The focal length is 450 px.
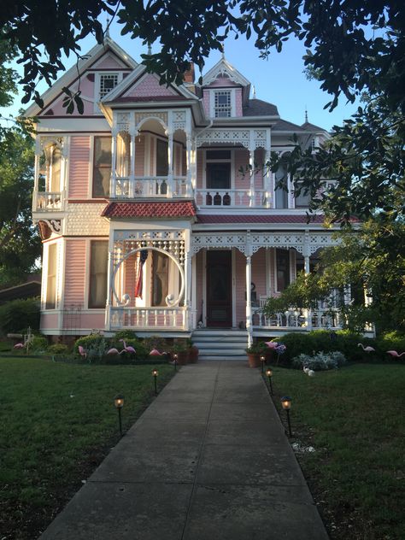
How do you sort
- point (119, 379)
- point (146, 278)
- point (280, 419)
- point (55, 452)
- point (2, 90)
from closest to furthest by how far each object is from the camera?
1. point (55, 452)
2. point (280, 419)
3. point (2, 90)
4. point (119, 379)
5. point (146, 278)

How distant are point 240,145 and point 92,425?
564 inches

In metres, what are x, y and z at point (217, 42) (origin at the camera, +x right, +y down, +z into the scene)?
(0.16, -2.37, 4.67)

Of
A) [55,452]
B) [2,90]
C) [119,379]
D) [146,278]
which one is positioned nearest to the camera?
[55,452]

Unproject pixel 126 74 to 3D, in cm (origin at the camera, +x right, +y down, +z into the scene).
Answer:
(-295, -753, 1730)

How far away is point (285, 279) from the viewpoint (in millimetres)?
17547

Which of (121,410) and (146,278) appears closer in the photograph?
(121,410)

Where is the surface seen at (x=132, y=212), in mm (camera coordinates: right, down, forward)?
(-2278, -1864, 14500)

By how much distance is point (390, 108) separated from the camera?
4730 mm

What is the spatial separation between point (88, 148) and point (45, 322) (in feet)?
21.8

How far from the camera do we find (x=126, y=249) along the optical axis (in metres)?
15.8

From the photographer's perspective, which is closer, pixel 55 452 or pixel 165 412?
pixel 55 452

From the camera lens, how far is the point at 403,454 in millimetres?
5047

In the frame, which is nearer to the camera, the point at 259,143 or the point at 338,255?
the point at 338,255

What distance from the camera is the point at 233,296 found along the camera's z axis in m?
17.1

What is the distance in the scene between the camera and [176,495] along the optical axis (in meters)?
4.02

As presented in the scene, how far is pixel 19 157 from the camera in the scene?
25.8m

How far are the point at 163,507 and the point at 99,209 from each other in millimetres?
13761

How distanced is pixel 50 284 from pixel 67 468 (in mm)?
12805

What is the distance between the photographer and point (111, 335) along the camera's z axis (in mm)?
14102

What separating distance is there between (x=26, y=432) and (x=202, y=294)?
1149cm

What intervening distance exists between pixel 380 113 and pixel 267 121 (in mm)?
11562

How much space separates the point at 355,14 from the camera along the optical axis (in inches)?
170
